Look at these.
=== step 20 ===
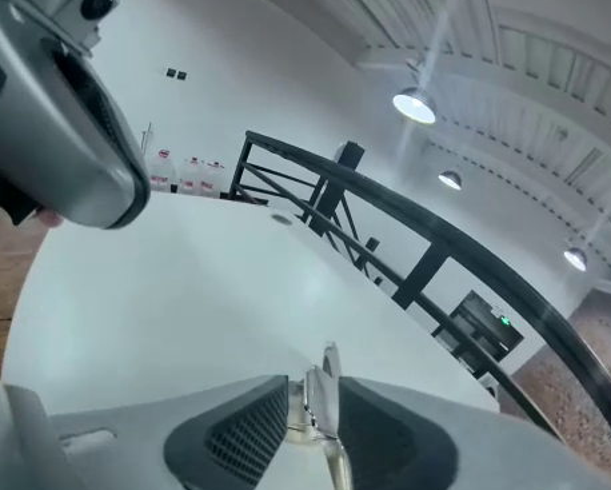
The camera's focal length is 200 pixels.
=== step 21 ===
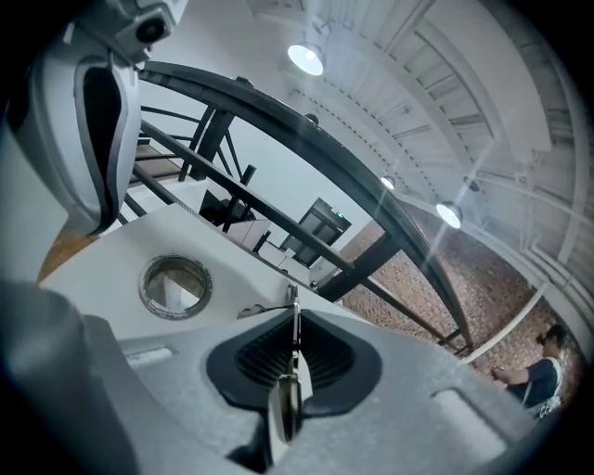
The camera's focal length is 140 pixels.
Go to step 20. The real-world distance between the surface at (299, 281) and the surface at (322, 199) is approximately 198.1cm.
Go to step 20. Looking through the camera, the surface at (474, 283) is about 413.5cm away.
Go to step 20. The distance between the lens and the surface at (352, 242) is 74.4cm.
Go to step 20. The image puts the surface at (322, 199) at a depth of 224.3cm.
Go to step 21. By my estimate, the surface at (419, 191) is 402.8cm from the camera.
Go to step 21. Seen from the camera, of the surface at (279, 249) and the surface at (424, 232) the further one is the surface at (279, 249).
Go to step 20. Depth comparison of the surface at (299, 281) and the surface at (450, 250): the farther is the surface at (450, 250).
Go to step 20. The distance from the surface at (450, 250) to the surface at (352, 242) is 34.1cm.
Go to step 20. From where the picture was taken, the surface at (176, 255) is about 27.8cm away.
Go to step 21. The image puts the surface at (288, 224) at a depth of 36.4cm.
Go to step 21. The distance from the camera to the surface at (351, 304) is 400.8cm.
